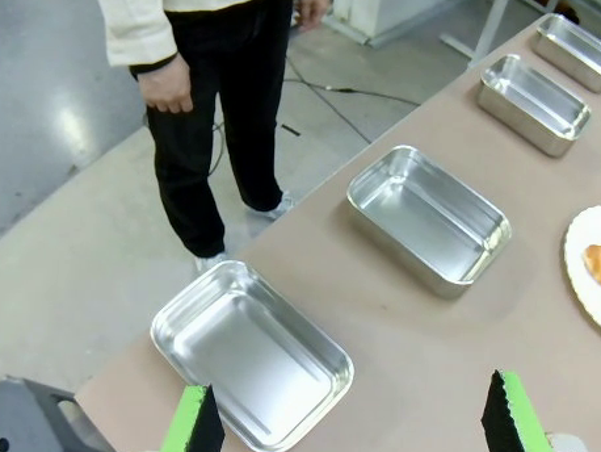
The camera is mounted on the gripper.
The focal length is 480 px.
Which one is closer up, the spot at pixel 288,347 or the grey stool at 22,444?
the spot at pixel 288,347
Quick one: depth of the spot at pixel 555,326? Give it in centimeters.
52.5 cm
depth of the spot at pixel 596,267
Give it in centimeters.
54.8 cm
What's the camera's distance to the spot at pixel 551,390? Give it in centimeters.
48.0 cm
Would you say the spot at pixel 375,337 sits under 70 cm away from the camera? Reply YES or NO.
YES
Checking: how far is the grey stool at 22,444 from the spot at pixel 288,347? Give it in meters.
0.723 m
